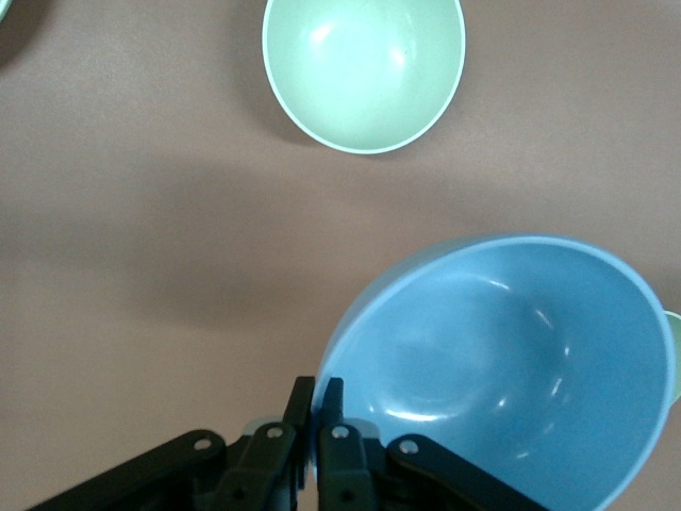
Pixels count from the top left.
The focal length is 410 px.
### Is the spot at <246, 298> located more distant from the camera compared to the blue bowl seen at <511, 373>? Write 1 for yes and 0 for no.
1

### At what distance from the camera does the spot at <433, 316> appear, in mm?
187 mm

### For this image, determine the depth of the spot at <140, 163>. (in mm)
317 mm

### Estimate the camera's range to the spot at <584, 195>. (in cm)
39 cm

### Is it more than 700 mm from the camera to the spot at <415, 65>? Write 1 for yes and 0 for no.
0

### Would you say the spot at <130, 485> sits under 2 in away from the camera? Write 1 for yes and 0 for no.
0

